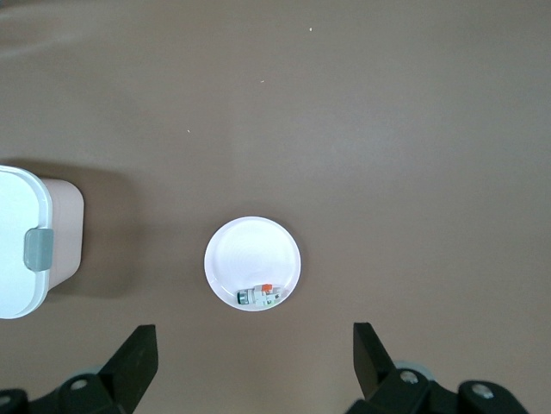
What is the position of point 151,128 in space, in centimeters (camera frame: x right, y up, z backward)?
(-24.1, 15.3, -63.2)

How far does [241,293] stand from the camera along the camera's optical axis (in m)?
0.633

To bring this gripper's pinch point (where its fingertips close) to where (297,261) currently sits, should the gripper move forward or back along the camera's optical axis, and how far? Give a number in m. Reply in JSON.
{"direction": "forward", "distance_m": 0.475}

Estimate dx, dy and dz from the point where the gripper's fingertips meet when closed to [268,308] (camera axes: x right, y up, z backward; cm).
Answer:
(-0.7, -13.2, -47.6)

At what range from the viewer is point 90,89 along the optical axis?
0.628 metres

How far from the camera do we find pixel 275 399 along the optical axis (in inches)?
26.70

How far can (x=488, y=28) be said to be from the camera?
1.962 ft

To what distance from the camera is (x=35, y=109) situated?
0.633 meters

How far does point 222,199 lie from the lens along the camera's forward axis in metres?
0.642

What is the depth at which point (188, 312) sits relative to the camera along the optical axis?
665 mm

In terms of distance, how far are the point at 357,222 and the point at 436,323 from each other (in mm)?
256

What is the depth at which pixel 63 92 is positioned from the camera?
0.630m

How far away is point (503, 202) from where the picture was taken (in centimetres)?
62.7

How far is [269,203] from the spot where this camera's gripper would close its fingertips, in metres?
0.481

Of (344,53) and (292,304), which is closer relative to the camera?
(344,53)

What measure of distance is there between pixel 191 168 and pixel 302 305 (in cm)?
34.3

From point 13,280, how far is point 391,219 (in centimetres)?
64.2

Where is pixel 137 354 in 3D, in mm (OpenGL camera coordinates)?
(-54, -56, -127)

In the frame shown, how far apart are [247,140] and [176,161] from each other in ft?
0.470

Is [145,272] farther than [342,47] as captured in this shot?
Yes

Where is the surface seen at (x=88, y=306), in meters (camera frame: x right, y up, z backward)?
(-0.383, -0.198, -0.669)

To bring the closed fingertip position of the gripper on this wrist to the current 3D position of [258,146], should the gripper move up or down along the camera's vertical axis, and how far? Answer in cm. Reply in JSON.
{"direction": "up", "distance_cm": 17.7}

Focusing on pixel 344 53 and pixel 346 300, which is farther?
pixel 346 300

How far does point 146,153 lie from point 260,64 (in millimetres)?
272

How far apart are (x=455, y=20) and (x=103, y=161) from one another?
0.706 meters
